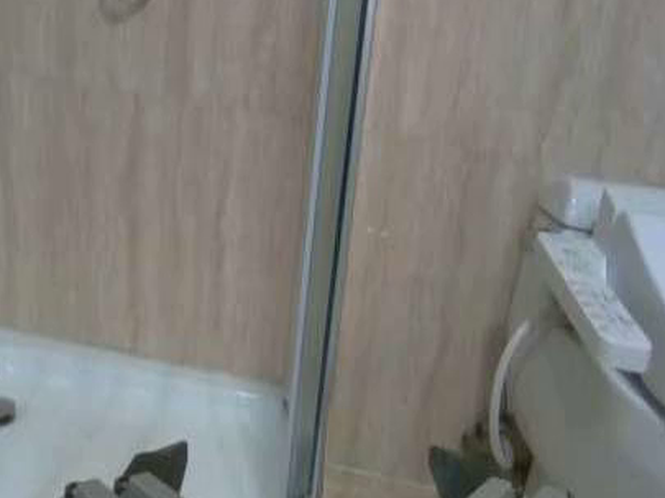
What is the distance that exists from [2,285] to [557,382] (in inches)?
46.46

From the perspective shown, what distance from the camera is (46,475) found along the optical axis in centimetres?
93.6

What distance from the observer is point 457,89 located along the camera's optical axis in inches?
44.73

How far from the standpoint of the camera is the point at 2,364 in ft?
3.737

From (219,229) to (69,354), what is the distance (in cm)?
42.3

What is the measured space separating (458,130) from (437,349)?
36.1cm

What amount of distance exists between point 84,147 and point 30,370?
40.0cm

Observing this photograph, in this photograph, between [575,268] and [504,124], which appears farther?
[504,124]

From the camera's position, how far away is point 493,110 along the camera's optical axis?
1143mm

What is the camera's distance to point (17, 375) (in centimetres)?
113.3

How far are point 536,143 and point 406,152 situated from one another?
26.3cm

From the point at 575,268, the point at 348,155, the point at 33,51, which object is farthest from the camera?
the point at 33,51

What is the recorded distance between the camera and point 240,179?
1.157 meters

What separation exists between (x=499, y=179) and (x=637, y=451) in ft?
1.740

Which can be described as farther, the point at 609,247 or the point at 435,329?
the point at 435,329

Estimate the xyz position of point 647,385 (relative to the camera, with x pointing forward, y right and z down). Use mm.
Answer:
(745, 415, 137)

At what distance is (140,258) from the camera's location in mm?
1185

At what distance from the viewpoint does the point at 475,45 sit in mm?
1123

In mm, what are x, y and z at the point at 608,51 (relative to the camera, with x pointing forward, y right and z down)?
(1130, 541, -290)

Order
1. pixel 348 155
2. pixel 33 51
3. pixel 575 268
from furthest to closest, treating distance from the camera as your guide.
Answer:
pixel 33 51 > pixel 575 268 > pixel 348 155

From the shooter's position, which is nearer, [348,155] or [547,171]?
[348,155]

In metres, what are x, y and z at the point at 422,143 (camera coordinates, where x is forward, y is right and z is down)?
(1.152, 0.185, -0.164)

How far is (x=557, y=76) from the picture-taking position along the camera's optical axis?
3.725 feet
